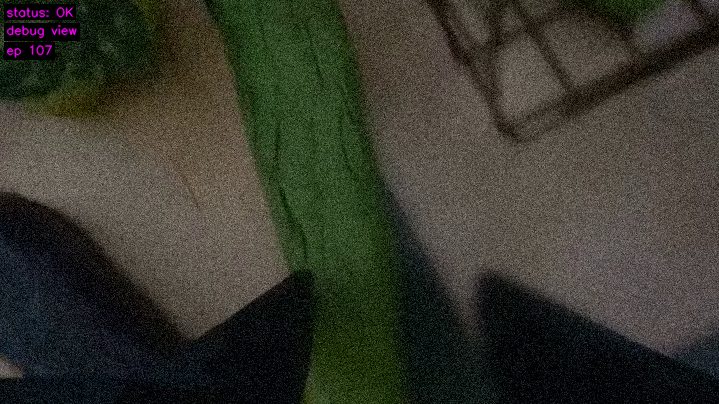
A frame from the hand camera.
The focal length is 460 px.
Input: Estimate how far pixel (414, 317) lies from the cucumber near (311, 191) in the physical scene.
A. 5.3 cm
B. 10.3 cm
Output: A
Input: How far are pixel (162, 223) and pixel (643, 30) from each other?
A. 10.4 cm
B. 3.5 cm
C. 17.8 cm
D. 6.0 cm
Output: C
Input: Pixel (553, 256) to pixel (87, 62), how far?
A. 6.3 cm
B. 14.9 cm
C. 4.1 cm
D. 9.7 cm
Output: B
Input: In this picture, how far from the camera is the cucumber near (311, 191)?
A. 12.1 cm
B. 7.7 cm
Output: A
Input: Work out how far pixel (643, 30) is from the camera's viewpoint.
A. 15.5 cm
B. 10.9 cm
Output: A
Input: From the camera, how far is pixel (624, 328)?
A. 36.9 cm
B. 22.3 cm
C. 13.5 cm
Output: C
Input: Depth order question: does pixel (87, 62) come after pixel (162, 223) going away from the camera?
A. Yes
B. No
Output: B
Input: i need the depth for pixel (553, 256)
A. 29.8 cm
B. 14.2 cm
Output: B
